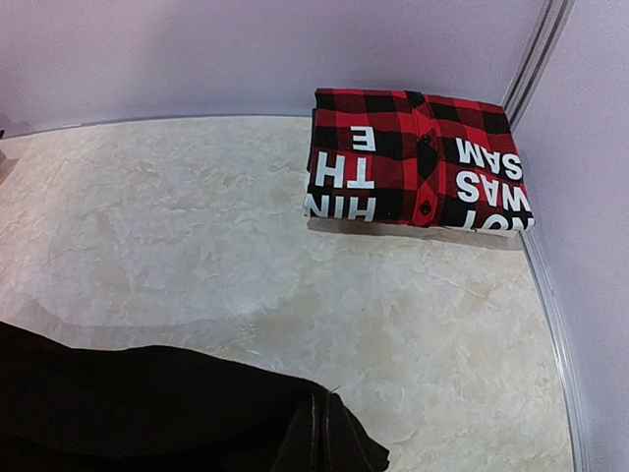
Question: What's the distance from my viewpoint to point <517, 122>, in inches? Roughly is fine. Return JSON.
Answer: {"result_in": 19}

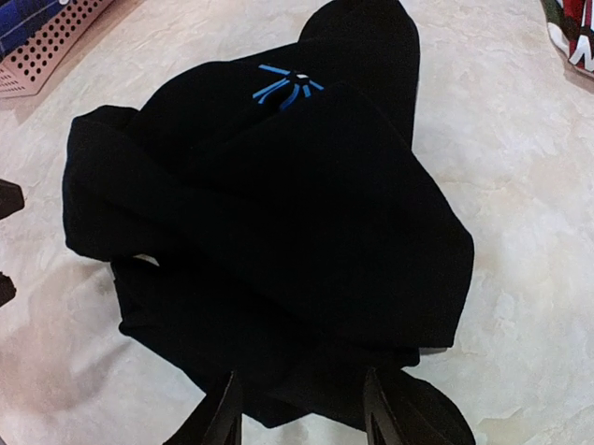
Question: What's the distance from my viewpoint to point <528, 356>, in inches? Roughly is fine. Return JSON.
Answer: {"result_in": 6}

